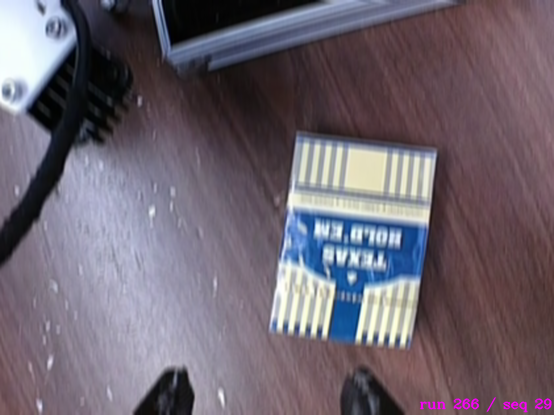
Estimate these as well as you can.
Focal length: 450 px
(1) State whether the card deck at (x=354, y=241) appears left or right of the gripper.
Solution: I'm going with right.
